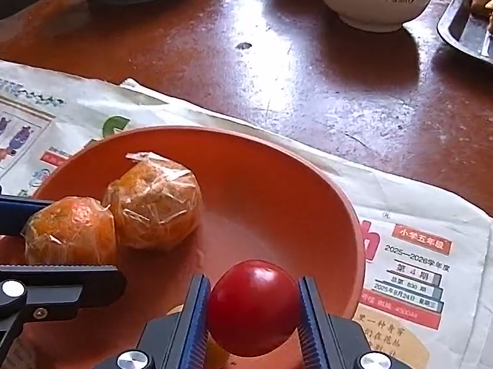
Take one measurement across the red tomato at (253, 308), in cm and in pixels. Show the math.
True size ≈ 2.9 cm
Opposite edges: (253, 260), (253, 356)
Apparent size = 356 - 260 = 96 px
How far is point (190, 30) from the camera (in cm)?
33.2
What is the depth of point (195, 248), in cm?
17.7
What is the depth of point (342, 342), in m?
0.09
